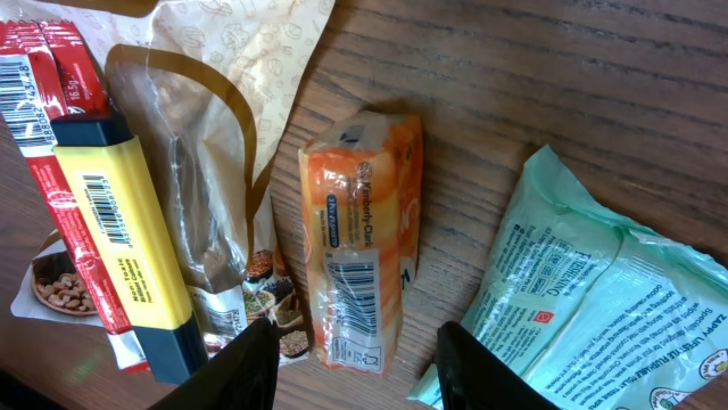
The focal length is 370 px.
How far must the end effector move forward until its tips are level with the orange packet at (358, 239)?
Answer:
1.2 cm
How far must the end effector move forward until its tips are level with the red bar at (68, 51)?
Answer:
5.5 cm
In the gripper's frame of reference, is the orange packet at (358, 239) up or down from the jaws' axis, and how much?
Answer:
Up 2.2 cm
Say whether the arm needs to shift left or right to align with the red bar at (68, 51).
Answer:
Left
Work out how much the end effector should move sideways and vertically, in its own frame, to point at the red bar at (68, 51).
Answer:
Left 9.5 cm, up 6.7 cm
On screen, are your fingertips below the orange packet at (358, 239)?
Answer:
Yes
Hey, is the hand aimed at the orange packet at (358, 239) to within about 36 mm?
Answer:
Yes
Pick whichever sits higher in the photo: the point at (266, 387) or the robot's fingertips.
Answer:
The robot's fingertips
